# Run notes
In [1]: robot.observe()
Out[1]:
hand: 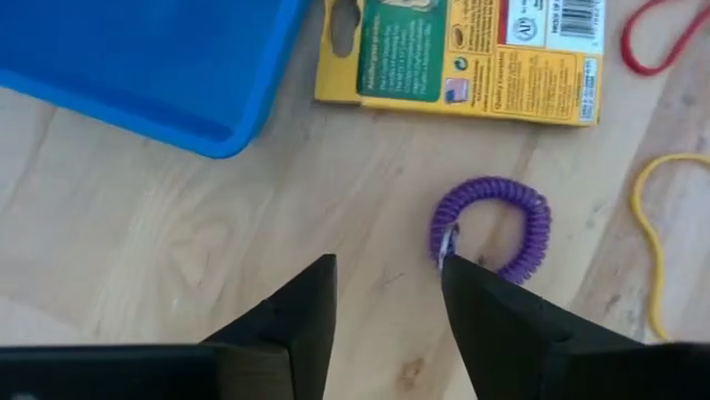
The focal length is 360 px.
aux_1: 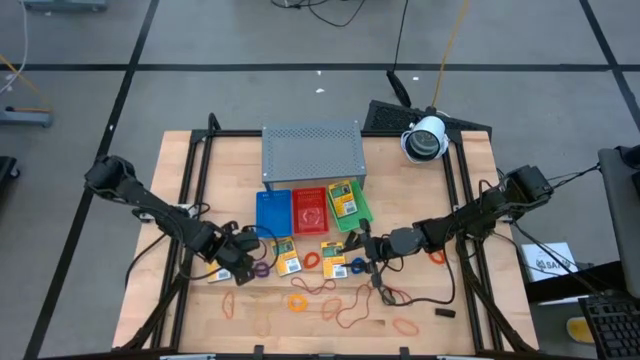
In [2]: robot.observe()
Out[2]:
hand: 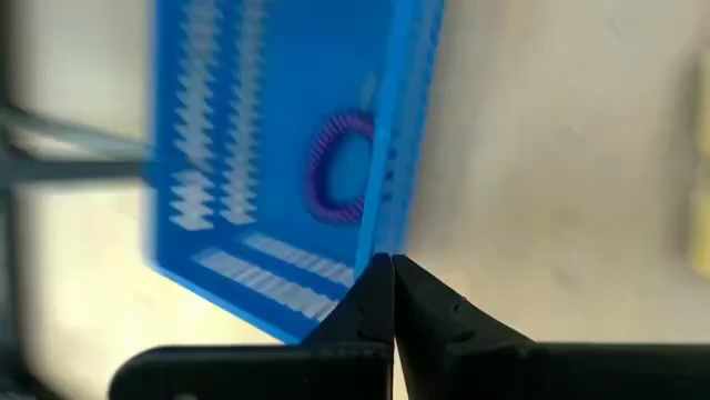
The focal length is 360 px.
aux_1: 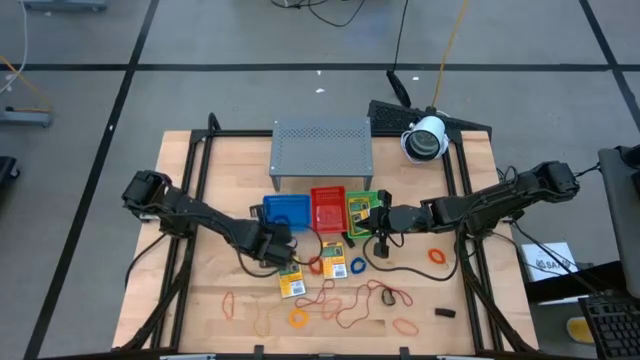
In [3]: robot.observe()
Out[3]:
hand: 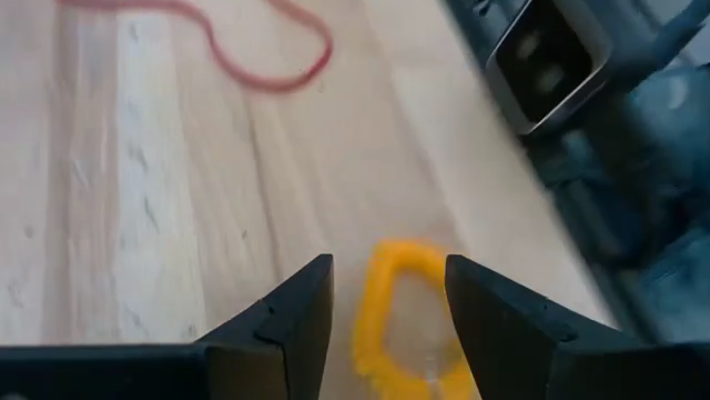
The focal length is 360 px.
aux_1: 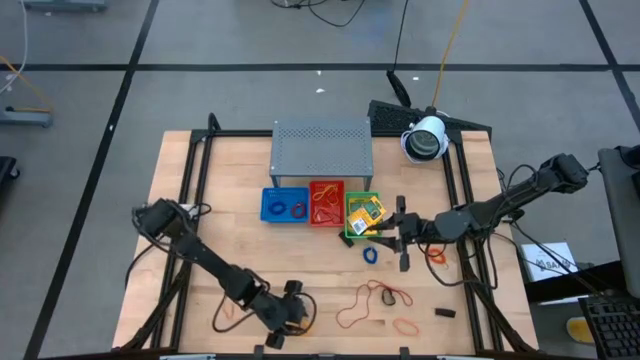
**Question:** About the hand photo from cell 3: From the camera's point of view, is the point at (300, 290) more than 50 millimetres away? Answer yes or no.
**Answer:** yes

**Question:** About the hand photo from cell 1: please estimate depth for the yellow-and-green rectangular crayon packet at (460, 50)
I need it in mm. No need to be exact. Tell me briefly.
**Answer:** Close to 141 millimetres.

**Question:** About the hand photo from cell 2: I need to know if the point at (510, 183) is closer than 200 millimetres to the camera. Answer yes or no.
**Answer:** yes

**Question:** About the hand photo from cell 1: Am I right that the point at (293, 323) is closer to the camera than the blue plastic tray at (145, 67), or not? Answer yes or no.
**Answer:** yes

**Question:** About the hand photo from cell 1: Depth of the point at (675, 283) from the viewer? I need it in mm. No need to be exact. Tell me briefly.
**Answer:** Somewhere near 154 millimetres.

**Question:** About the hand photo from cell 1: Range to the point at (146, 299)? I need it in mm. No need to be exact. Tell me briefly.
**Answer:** 147 millimetres.

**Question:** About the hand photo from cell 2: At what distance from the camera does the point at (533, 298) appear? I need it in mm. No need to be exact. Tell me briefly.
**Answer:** Approximately 144 millimetres.

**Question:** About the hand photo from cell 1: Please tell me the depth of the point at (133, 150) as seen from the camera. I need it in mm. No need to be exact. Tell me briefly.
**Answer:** Approximately 148 millimetres.

